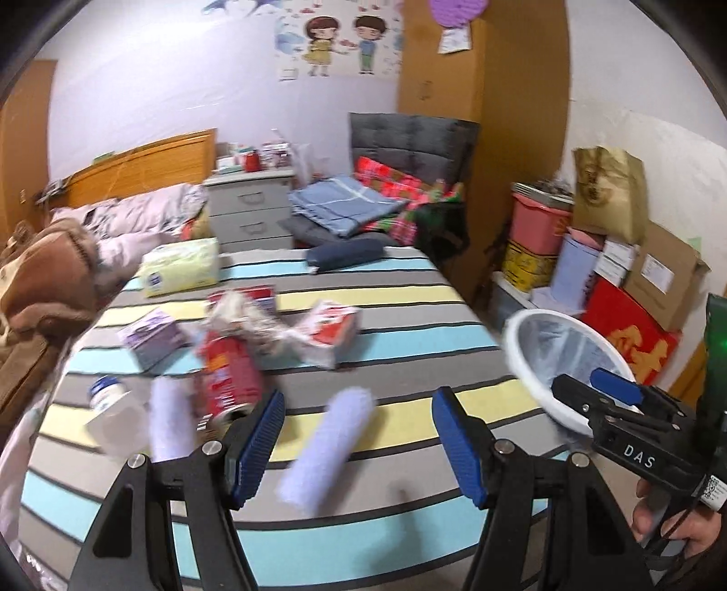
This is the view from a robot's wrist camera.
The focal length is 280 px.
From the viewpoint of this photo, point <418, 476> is 7.3 inches away.
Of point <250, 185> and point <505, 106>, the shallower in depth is point <505, 106>.
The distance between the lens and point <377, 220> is 28.3 inches.
